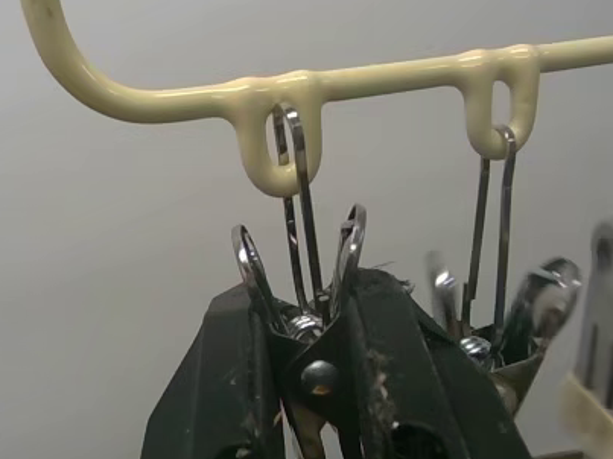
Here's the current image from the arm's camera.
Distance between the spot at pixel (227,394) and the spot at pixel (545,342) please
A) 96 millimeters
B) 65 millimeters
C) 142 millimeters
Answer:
A)
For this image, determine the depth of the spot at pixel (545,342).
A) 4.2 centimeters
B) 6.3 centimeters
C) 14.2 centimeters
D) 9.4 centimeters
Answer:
C)
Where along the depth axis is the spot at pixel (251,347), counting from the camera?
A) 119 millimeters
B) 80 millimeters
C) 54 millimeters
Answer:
B)
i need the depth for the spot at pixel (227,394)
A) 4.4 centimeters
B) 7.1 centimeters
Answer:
B)
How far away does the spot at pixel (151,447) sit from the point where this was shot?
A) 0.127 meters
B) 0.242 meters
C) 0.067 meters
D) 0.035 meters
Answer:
C)
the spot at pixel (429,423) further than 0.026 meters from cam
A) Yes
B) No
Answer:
A)
